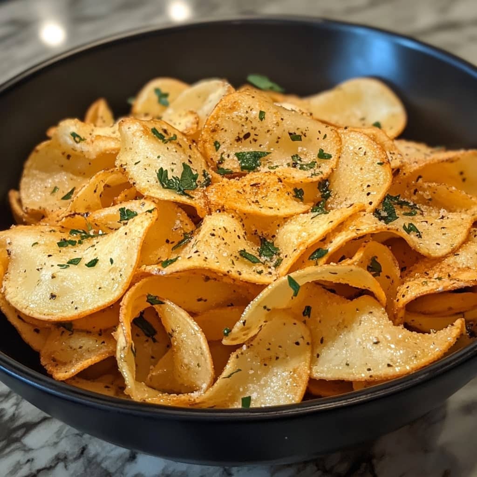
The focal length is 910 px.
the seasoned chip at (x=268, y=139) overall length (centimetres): 5.4
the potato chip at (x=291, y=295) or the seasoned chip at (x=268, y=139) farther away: seasoned chip
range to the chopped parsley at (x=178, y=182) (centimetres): 33.9
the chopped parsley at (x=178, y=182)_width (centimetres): 1.2
